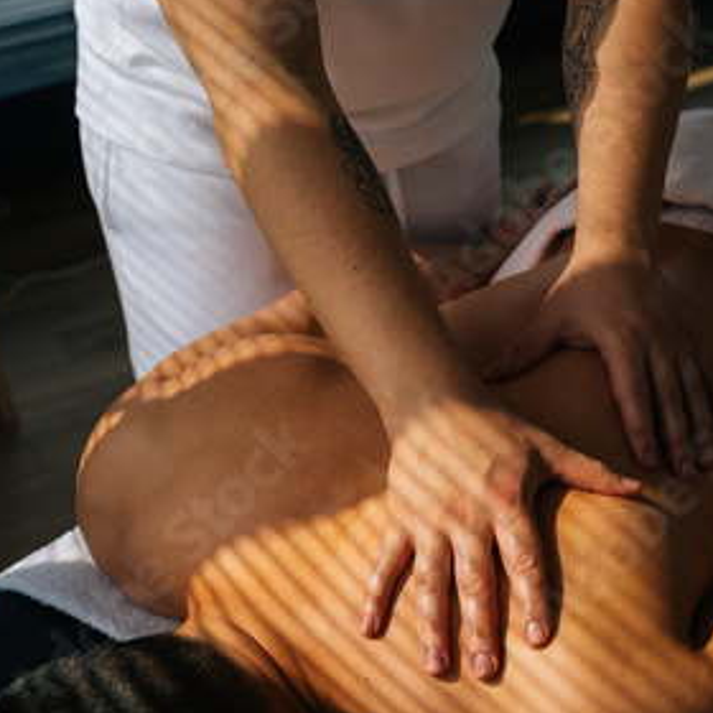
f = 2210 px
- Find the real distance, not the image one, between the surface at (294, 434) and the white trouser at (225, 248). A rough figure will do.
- 0.3 meters
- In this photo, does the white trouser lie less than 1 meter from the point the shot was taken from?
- no
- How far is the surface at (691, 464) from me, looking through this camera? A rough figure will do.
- 1.7 meters
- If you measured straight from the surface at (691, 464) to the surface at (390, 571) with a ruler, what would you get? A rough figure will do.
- 0.3 meters
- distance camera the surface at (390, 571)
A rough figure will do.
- 1.6 meters
